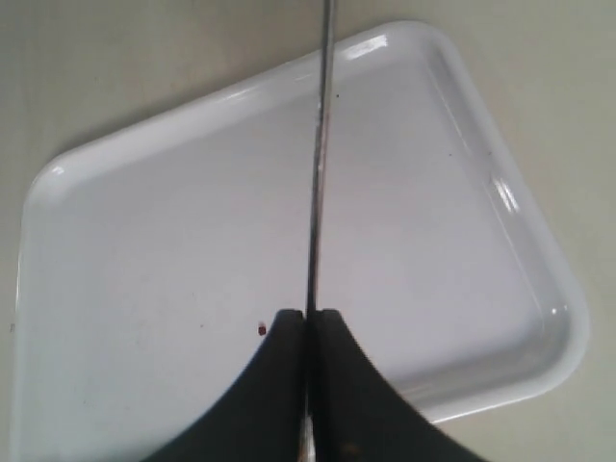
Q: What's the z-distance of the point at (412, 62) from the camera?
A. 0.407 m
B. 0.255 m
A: B
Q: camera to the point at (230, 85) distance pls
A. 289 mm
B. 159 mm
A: A
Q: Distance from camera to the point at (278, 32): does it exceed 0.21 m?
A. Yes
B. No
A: A
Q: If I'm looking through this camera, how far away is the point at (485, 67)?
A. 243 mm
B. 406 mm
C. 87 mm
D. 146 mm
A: A
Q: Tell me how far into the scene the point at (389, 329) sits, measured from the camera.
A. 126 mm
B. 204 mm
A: B
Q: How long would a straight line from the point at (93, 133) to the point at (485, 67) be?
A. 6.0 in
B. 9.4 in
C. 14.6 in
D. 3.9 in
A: B
